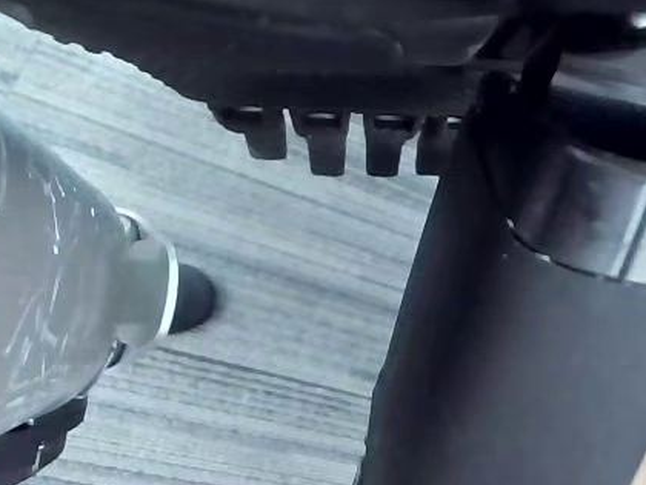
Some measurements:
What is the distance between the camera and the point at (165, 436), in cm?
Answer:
Maybe 45.0 cm.
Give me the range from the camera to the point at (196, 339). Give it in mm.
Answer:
The depth is 468 mm.
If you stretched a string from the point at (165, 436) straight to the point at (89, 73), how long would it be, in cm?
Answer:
Close to 35.6 cm.
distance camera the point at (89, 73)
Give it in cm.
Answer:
Estimated at 48.9 cm.
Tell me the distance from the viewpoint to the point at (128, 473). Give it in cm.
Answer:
The camera is 44.0 cm from the point at (128, 473).
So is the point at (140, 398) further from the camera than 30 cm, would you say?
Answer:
Yes
